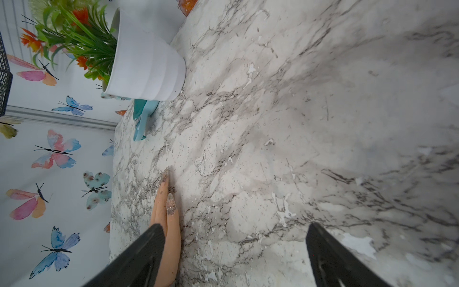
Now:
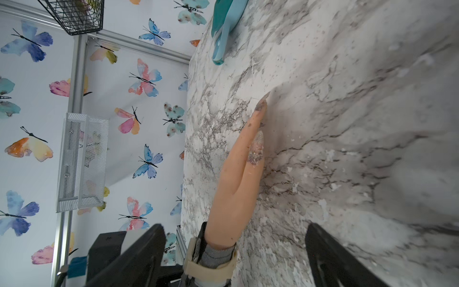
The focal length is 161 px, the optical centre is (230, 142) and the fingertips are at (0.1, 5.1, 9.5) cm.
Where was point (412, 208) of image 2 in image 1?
[237, 233]
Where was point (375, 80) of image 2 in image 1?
[218, 166]
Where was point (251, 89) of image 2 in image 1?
[166, 162]
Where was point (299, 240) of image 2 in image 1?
[202, 277]
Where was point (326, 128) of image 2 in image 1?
[205, 192]
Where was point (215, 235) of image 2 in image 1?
out of view
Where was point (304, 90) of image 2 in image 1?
[194, 168]
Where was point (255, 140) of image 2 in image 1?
[169, 199]
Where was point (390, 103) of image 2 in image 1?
[224, 179]
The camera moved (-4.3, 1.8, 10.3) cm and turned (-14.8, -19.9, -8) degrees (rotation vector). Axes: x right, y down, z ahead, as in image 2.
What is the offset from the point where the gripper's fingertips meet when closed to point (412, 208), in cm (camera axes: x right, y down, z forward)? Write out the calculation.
Match in image 1: (237, 233)
Lens distortion: small
With the camera's turn undone = (237, 233) rotated by (14.8, 19.9, 8) degrees = (283, 192)
Shift in x = 283 − 412 = -129 px
Pixels from centre = 283 − 230 = 53 px
Depth = (focal length × move right − pixels from centre × move ahead) / shift = (161 × (-4.3) − 53 × 10.3) / (-129) = (-692.3 − 545.9) / (-129) = -1238.2 / (-129) = 9.6 cm
Right of the camera ≈ 10.9 cm
Down from the camera ≈ 3.7 cm
From the fingertips = (right, down, depth) − fingertips = (10.9, 3.7, 9.6) − (0.1, 5.1, 9.5) = (10.8, -1.4, 0.1) cm
Is that point where the fingertips would close? no
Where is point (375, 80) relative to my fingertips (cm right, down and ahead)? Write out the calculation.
Match in image 1: (218, 166)
Lens distortion: small
With the camera's turn undone = (218, 166) rotated by (14.8, 19.9, 8) degrees = (275, 126)
Shift in x = 275 − 375 = -100 px
Pixels from centre = 275 − 230 = 45 px
Depth = (focal length × move right − pixels from centre × move ahead) / shift = (161 × (-4.3) − 45 × 10.3) / (-100) = (-692.3 − 463.5) / (-100) = -1155.8 / (-100) = 11.6 cm
Right of the camera ≈ 10.5 cm
Down from the camera ≈ -4.2 cm
From the fingertips = (right, down, depth) − fingertips = (10.5, -4.2, 11.6) − (0.1, 5.1, 9.5) = (10.4, -9.3, 2.1) cm
Is that point where the fingertips would close? no
